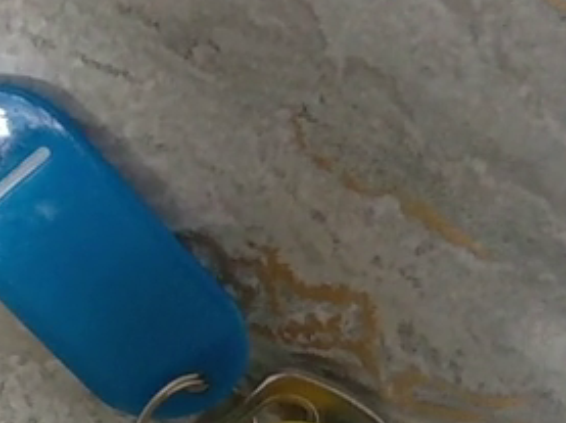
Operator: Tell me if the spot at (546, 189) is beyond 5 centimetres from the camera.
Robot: Yes.
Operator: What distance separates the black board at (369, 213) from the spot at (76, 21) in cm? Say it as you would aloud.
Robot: Not in this picture.
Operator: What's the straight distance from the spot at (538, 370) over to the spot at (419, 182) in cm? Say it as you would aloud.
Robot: Three centimetres.
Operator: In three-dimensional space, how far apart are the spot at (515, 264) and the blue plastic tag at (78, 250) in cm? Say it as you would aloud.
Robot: Five centimetres.
